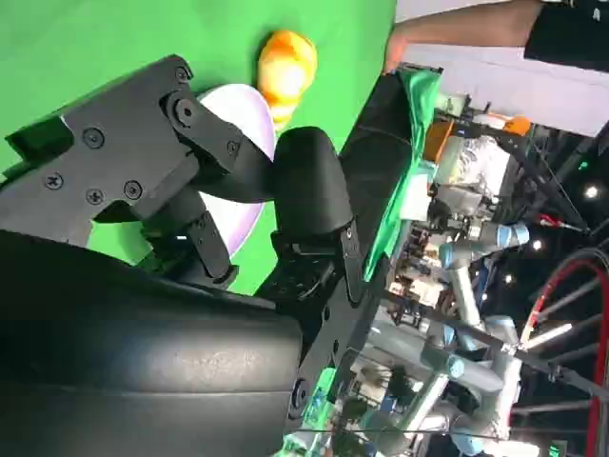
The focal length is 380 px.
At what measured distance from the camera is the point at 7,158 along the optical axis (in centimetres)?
17.6

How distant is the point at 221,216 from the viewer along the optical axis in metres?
0.359

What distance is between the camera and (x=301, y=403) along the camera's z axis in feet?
0.289

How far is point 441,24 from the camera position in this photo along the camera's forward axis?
2.178 feet

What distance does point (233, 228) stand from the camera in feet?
1.216

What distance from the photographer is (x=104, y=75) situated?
20.4 centimetres

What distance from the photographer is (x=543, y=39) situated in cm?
59.0
